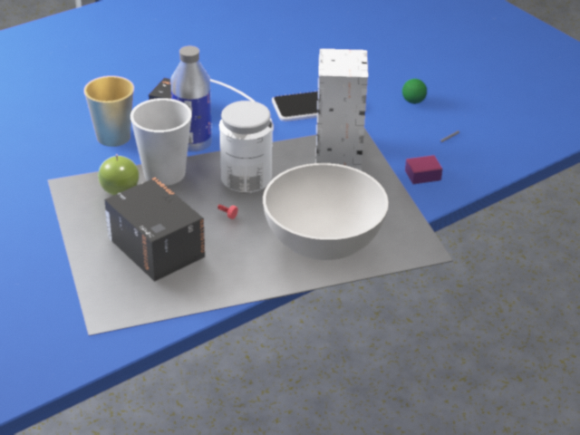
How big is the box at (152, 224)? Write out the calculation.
Physical size: about 14.1 cm
Edges: (119, 193), (192, 262)
Apparent size = sqrt((192 - 119)^2 + (262 - 193)^2) = 100 px
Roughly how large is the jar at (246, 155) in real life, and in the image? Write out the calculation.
Physical size: about 13.6 cm
Edges: (246, 101), (246, 192)
Apparent size = 192 - 101 = 91 px
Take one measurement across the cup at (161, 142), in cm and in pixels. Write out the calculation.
Physical size: about 7.5 cm
Edges: (137, 142), (188, 142)
Apparent size = 188 - 137 = 51 px
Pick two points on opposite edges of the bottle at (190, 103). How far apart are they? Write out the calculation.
Physical size: about 17.1 cm
Edges: (189, 46), (192, 151)
Apparent size = sqrt((192 - 189)^2 + (151 - 46)^2) = 105 px
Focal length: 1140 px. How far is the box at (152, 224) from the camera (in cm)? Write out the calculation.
Depth = focal length * physical size / apparent size = 1140 * 14.1 / 100 = 160.7 cm
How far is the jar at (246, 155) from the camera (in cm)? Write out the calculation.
Depth = focal length * physical size / apparent size = 1140 * 13.6 / 91 = 170.4 cm
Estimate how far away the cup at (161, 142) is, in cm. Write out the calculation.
Depth = focal length * physical size / apparent size = 1140 * 7.5 / 51 = 167.6 cm
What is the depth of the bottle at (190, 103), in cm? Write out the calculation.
Depth = focal length * physical size / apparent size = 1140 * 17.1 / 105 = 185.7 cm
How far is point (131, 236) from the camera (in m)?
1.56
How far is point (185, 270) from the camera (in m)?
1.58
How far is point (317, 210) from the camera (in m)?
1.67
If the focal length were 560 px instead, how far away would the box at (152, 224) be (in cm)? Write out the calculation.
Depth = focal length * physical size / apparent size = 560 * 14.1 / 100 = 79.0 cm
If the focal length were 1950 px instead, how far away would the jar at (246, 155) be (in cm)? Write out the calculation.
Depth = focal length * physical size / apparent size = 1950 * 13.6 / 91 = 291.4 cm
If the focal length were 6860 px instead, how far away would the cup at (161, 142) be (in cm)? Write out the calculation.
Depth = focal length * physical size / apparent size = 6860 * 7.5 / 51 = 1008.8 cm
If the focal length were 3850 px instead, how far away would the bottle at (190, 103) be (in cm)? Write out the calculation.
Depth = focal length * physical size / apparent size = 3850 * 17.1 / 105 = 627.0 cm
